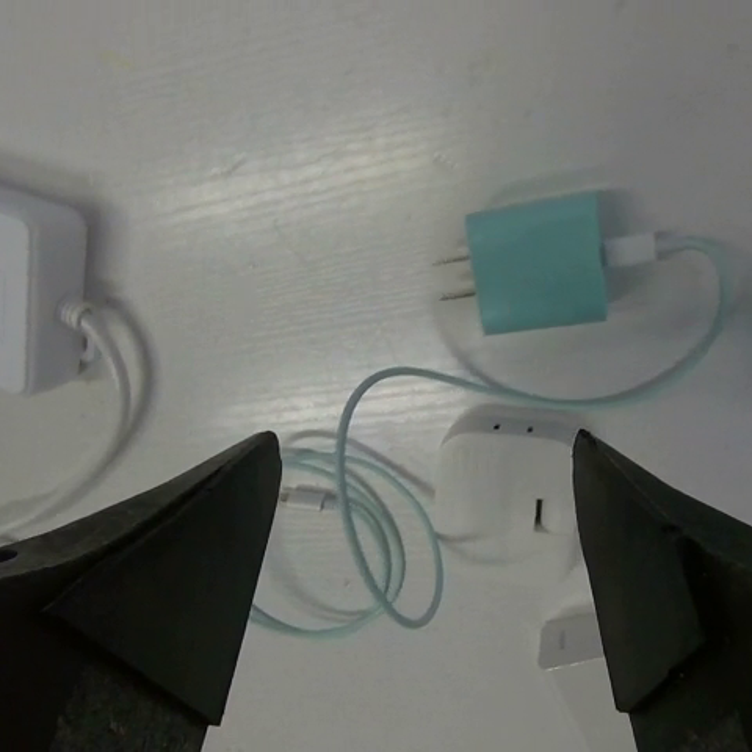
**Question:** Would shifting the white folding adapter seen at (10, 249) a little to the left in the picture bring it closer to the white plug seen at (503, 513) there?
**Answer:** No.

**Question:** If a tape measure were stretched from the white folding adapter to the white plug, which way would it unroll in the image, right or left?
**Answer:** Right.

